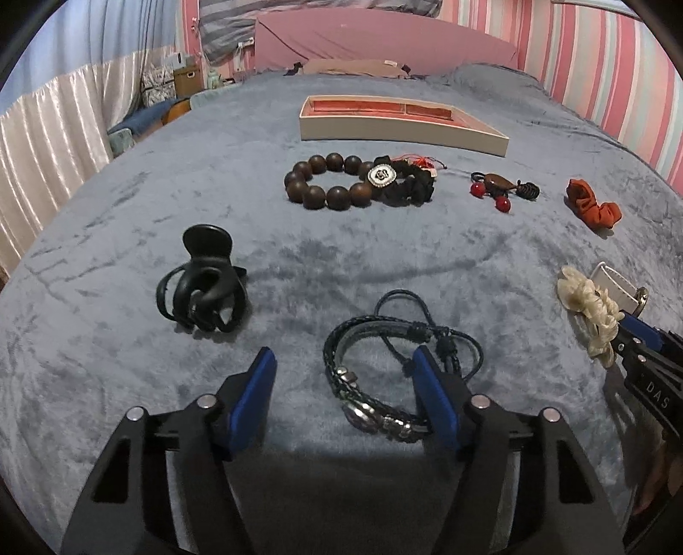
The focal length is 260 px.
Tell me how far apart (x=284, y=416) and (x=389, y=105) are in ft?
1.972

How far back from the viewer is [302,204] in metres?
0.211

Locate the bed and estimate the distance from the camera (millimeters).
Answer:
(128, 213), 211 millimeters

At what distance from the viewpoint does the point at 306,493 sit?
3.09 inches

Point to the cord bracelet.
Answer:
(397,367)

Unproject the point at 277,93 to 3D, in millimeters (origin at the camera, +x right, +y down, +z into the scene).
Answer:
(-208, -600, 673)

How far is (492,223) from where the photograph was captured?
0.200 meters

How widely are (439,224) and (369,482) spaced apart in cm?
18.0

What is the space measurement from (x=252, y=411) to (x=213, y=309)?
0.058 meters

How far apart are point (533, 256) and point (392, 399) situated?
166 mm

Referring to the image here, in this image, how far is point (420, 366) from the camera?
10.0cm

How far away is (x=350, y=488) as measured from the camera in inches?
3.18

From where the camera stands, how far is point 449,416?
6.8 cm

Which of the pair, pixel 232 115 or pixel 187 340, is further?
pixel 232 115

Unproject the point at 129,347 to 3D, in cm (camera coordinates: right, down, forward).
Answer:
(-12.6, 4.0, 11.4)

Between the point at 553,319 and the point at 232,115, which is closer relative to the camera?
the point at 553,319

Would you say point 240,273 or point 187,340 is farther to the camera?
point 240,273

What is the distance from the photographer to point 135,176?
27.8 cm

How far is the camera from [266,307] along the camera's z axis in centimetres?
14.3

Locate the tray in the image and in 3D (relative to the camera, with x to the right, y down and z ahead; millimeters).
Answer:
[401,126], at (82, -213, 314)
